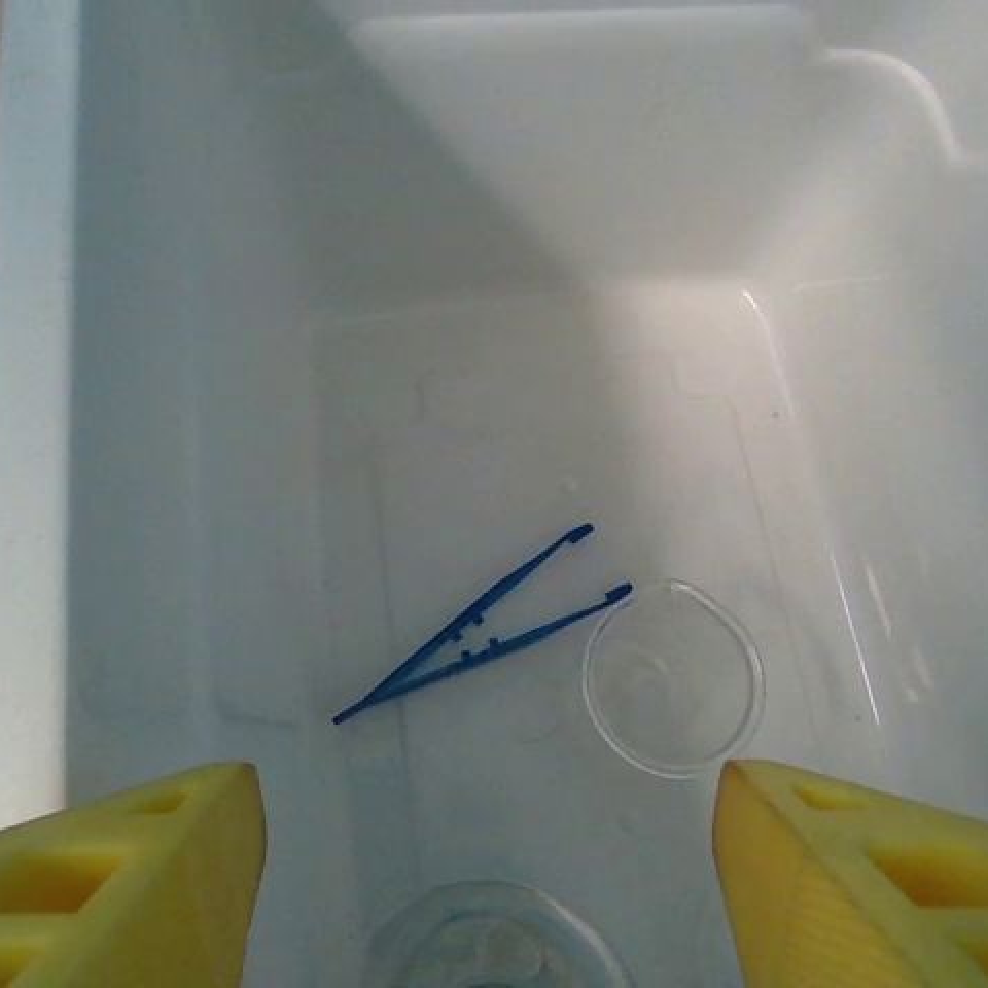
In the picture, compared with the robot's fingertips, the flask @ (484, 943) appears lower.
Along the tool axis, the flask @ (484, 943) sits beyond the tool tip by 9 cm.
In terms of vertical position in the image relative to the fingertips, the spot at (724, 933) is further down.
